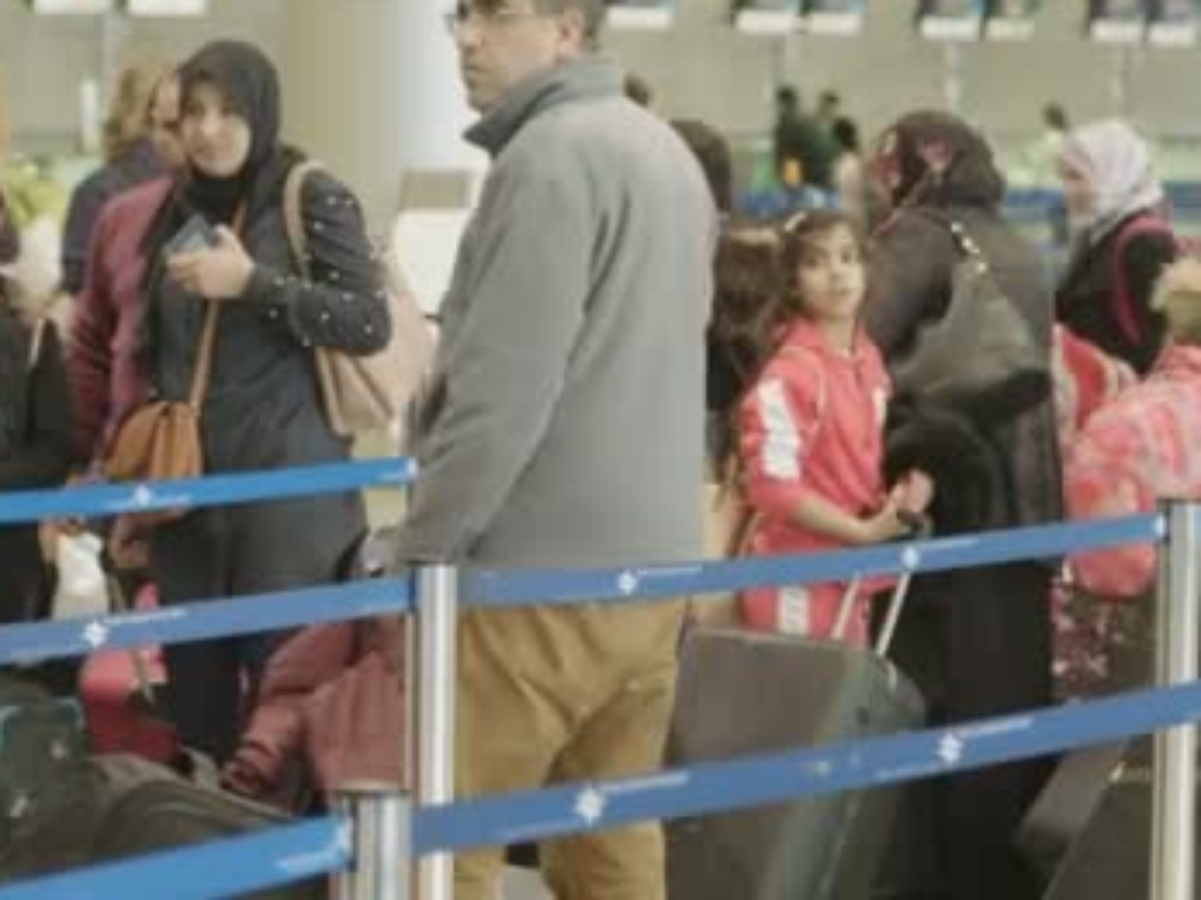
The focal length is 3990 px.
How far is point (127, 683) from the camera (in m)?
7.910
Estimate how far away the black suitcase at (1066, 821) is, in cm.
756.6
